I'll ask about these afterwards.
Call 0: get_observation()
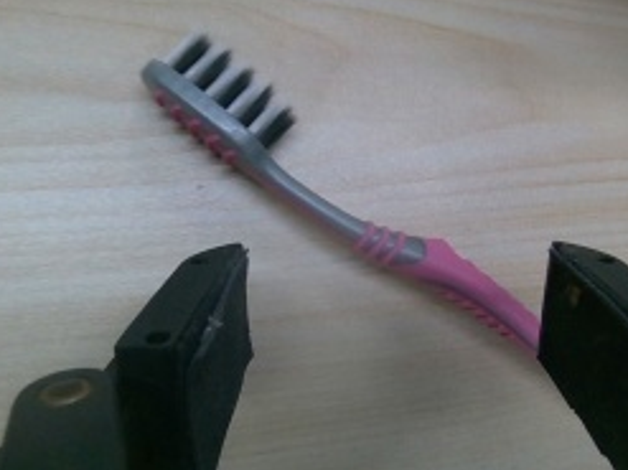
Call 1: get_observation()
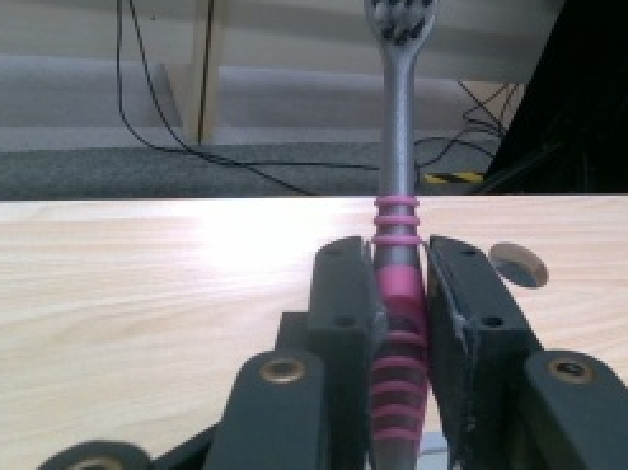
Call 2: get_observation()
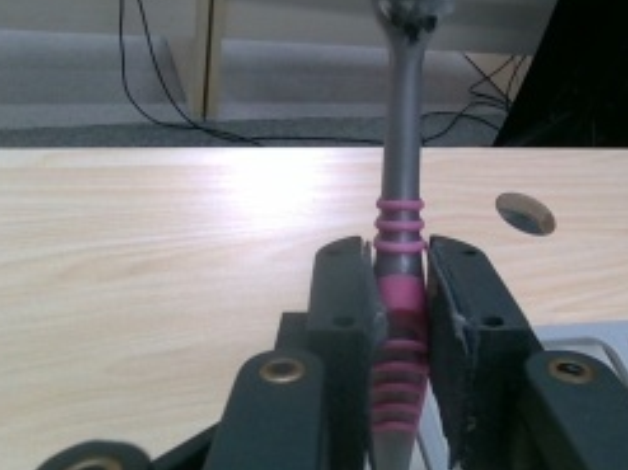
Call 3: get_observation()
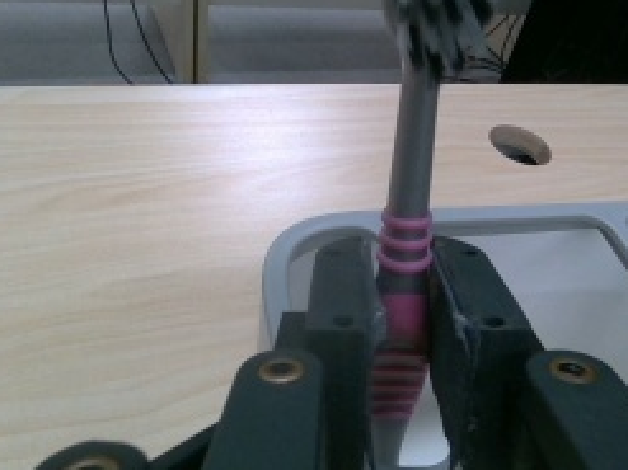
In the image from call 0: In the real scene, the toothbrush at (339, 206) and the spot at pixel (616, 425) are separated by 7.4 cm, point to point.
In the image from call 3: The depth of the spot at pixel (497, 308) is 8.0 cm.
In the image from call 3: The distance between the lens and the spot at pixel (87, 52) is 151.9 cm.
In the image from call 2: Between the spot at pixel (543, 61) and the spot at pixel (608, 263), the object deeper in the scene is the spot at pixel (543, 61).
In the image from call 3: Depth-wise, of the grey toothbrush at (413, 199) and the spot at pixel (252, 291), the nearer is the grey toothbrush at (413, 199).
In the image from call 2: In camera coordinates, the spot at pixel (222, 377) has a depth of 27.0 cm.
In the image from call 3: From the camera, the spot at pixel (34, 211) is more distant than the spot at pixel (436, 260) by 18.9 cm.
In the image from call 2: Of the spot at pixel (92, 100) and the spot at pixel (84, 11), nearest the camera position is the spot at pixel (84, 11).
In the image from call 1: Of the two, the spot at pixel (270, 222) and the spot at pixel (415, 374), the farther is the spot at pixel (270, 222).
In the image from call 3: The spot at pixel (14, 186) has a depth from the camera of 29.6 cm.
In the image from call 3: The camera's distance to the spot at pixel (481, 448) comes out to 7.9 cm.
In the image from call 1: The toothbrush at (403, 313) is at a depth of 9.7 cm.
